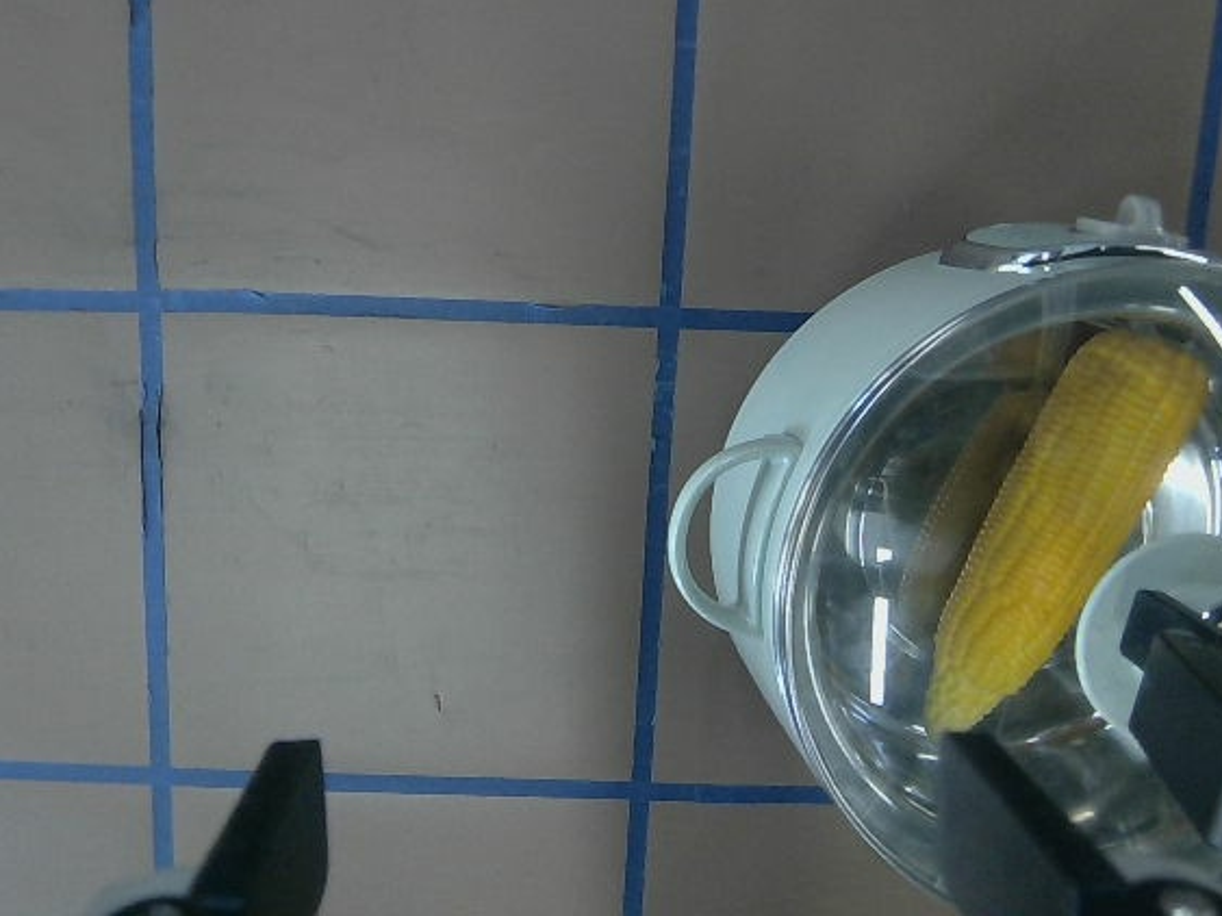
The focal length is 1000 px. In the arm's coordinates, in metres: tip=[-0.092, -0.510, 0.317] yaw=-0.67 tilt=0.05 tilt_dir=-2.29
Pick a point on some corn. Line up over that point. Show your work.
Corn: at (1125, 406)
Spot straight below the gripper: (572, 418)
Error right in the image ~ 0.208 m
Error up in the image ~ 0.017 m
Image right, in the arm's axes = (cos(yaw), sin(yaw)) = (cos(-0.67), sin(-0.67)) = (0.784, -0.621)
Image up, in the arm's axes = (-sin(yaw), cos(yaw)) = (0.621, 0.784)
Move = error right * image right + error up * image up = 0.208 * (0.784, -0.621) + 0.017 * (0.621, 0.784) = (0.174, -0.116) m
Target = tip + move = (-0.092, -0.510) + (0.174, -0.116) = (0.082, -0.626) m
Distance to move = sqrt(0.174**2 + (-0.116)**2) = 0.209 m
Lined up already (within 0.02 m)? 0.209 >= 0.02, so no
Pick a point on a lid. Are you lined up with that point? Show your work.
Lid: at (893, 504)
Spot straight below the gripper: (572, 418)
Error right in the image ~ 0.142 m
Error up in the image ~ -0.036 m
Image right, in the arm's axes = (cos(yaw), sin(yaw)) = (cos(-0.67), sin(-0.67)) = (0.784, -0.621)
Image up, in the arm's axes = (-sin(yaw), cos(yaw)) = (0.621, 0.784)
Move = error right * image right + error up * image up = 0.142 * (0.784, -0.621) + (-0.036) * (0.621, 0.784) = (0.089, -0.116) m
Target = tip + move = (-0.092, -0.510) + (0.089, -0.116) = (-0.003, -0.626) m
Distance to move = sqrt(0.089**2 + (-0.116)**2) = 0.146 m
Lined up (within 0.02 m)? 0.146 >= 0.02, so no
